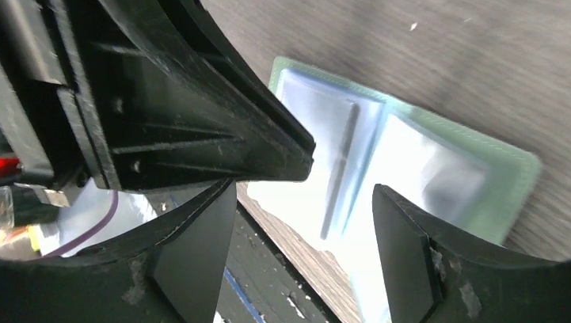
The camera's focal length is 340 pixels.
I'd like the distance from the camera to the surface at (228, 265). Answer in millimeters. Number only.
301

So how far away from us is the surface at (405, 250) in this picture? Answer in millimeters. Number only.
98

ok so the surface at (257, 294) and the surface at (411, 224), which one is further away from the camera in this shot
surface at (257, 294)

